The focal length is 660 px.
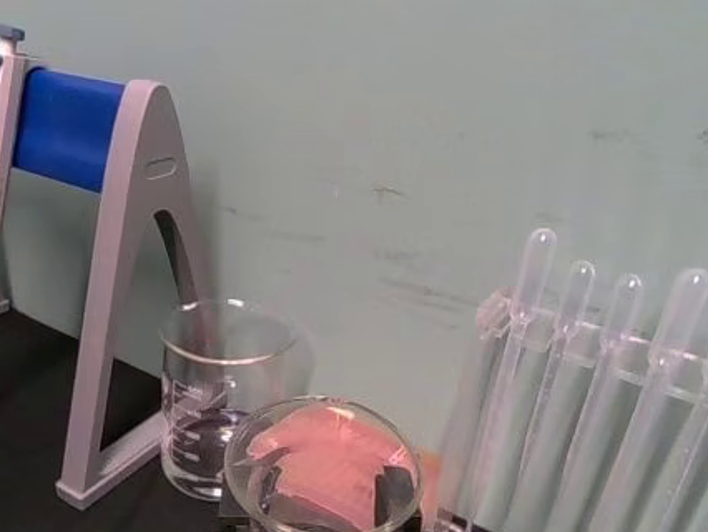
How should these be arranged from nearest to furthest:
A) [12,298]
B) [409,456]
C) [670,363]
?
[409,456]
[670,363]
[12,298]

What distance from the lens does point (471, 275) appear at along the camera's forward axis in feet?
1.366

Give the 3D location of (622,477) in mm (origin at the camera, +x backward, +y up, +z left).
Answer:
(-401, -126, -158)

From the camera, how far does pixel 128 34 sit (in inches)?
19.11

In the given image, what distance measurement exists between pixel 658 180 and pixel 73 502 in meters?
0.400

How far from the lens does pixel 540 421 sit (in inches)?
16.45

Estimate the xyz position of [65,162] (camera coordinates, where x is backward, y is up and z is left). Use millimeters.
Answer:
(-408, 67, 186)

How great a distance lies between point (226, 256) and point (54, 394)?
19.4 centimetres

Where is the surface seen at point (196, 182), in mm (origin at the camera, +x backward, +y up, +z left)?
(-495, 64, 121)

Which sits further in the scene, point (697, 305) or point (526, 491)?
point (526, 491)

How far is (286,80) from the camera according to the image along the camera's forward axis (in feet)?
1.431

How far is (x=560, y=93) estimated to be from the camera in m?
0.362

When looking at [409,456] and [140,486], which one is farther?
[140,486]

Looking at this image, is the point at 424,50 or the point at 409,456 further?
the point at 424,50

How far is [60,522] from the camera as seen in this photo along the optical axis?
399mm

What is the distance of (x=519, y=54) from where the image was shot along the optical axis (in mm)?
366

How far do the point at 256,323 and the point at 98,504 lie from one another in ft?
0.537

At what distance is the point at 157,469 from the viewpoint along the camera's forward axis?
1.506 ft

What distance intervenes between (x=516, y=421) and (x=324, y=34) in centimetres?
27.3

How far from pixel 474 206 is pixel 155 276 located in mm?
282

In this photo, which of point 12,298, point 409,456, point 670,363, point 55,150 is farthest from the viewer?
point 12,298

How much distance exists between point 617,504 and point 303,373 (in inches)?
8.92

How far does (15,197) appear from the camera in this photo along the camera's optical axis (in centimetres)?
60.7
